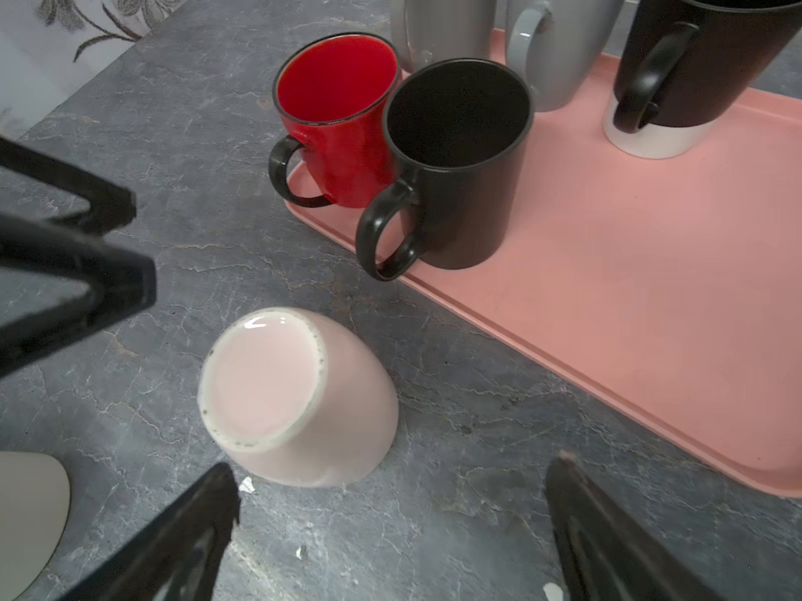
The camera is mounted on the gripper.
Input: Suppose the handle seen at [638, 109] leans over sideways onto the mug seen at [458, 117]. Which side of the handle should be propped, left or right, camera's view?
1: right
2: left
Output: 2
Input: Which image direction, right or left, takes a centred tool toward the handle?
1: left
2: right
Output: 2
